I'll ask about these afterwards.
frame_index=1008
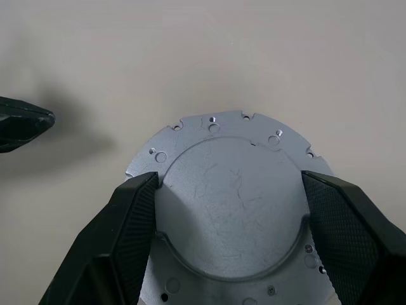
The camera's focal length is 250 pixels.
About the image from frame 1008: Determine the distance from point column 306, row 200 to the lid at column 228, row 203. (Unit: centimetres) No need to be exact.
Just about 3 cm.
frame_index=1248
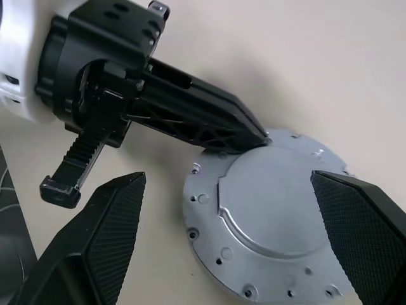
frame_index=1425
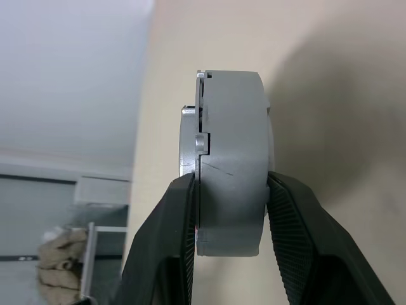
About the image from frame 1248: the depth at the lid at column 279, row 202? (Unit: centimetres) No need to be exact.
Depth: 12 cm.
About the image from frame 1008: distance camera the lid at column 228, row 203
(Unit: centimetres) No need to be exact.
Maybe 9 cm.
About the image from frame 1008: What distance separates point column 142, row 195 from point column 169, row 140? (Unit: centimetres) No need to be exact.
Around 3 cm, point to point.
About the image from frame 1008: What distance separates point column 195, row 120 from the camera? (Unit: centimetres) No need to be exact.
11 cm from the camera.
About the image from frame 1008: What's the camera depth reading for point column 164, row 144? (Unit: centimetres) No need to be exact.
Somewhere near 11 cm.
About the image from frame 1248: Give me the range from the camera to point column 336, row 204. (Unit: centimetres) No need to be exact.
Depth: 8 cm.
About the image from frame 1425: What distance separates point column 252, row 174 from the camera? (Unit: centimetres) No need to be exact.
Around 8 cm.
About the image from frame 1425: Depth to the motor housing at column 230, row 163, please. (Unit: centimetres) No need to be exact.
8 cm.
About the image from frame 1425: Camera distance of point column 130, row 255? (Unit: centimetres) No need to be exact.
The camera is 6 cm from point column 130, row 255.
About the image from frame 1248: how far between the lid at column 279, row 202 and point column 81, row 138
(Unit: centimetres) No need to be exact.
It's about 10 cm.
